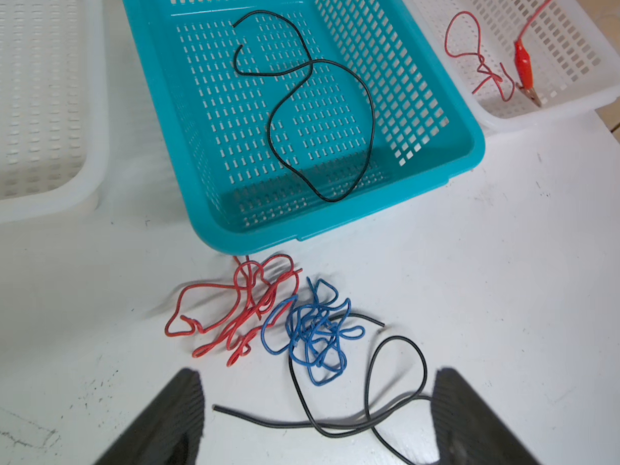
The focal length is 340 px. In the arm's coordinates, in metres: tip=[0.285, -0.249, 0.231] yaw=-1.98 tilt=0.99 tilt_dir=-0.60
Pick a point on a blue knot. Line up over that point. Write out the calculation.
Blue knot: pixel (314, 333)
Where the gripper would land: (249, 388)
Gap right in the picture: about 0.053 m
Gap up in the picture: about 0.041 m
Picture right, in the arm's axes = (cos(yaw), sin(yaw)) = (cos(-1.98), sin(-1.98)) = (-0.398, -0.917)
Picture up, in the arm's axes = (-sin(yaw), cos(yaw)) = (0.917, -0.398)
Move = gap right * picture right + gap up * picture up = 0.053 * (-0.398, -0.917) + 0.041 * (0.917, -0.398) = (0.017, -0.065) m
Goal = tip + move = (0.285, -0.249) + (0.017, -0.065) = (0.302, -0.314) m
Length of the move = sqrt(0.017^2 + (-0.065)^2) = 0.067 m
Lined up before moving (within 0.02 m)? 0.067 >= 0.02, so no
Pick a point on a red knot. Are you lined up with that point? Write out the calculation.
Red knot: pixel (234, 307)
Where the gripper would land: (249, 388)
Gap right in the picture: about -0.019 m
Gap up in the picture: about 0.055 m
Picture right, in the arm's axes = (cos(yaw), sin(yaw)) = (cos(-1.98), sin(-1.98)) = (-0.398, -0.917)
Picture up, in the arm's axes = (-sin(yaw), cos(yaw)) = (0.917, -0.398)
Move = gap right * picture right + gap up * picture up = -0.019 * (-0.398, -0.917) + 0.055 * (0.917, -0.398) = (0.058, -0.004) m
Goal = tip + move = (0.285, -0.249) + (0.058, -0.004) = (0.343, -0.253) m
Length of the move = sqrt(0.058^2 + (-0.004)^2) = 0.058 m
Lined up (within 0.02 m)? 0.058 >= 0.02, so no
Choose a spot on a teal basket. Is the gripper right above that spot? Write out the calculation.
Teal basket: pixel (256, 241)
Where the gripper would land: (249, 388)
Gap right in the picture: about -0.012 m, ignoring height (the point only appears right of the landing spot because of the viewpoint)
Gap up in the picture: about 0.079 m
Picture right, in the arm's axes = (cos(yaw), sin(yaw)) = (cos(-1.98), sin(-1.98)) = (-0.398, -0.917)
Picture up, in the arm's axes = (-sin(yaw), cos(yaw)) = (0.917, -0.398)
Move = gap right * picture right + gap up * picture up = -0.012 * (-0.398, -0.917) + 0.079 * (0.917, -0.398) = (0.077, -0.020) m
Goal = tip + move = (0.285, -0.249) + (0.077, -0.020) = (0.362, -0.269) m
Length of the move = sqrt(0.077^2 + (-0.020)^2) = 0.080 m
Lined up (within 0.02 m)? 0.080 >= 0.02, so no
